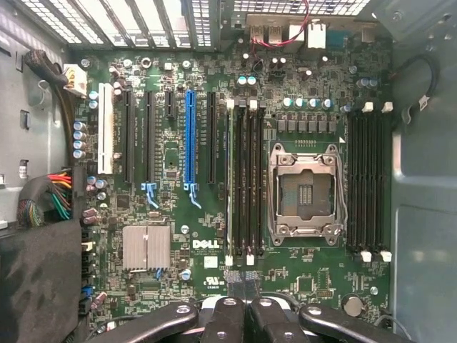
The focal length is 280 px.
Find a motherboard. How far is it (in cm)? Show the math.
Pixel: (226, 160)
Edges: (88, 182), (389, 180)
Span in pixels = sqrt((389 - 88)^2 + (182 - 180)^2) = 301 px
Actual span: about 30.6 cm
Distance from the camera = focal length * actual span / span in pixels = 280 * 30.6 / 301 = 28.5 cm
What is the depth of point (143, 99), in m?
0.276
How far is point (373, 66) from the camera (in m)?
0.293
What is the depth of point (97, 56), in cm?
28.1
